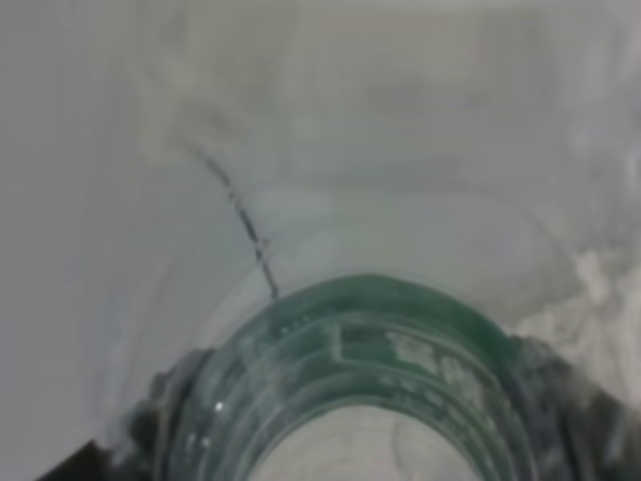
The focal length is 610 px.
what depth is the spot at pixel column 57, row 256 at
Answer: 39.0 cm
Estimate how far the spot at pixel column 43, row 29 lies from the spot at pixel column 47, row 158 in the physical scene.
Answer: 7.9 cm
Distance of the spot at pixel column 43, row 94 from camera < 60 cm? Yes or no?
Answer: Yes
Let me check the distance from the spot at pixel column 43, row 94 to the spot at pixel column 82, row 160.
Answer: 4.6 cm
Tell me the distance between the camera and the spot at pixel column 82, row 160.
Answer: 38.7 cm
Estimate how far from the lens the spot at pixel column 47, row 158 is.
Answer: 38.5 cm
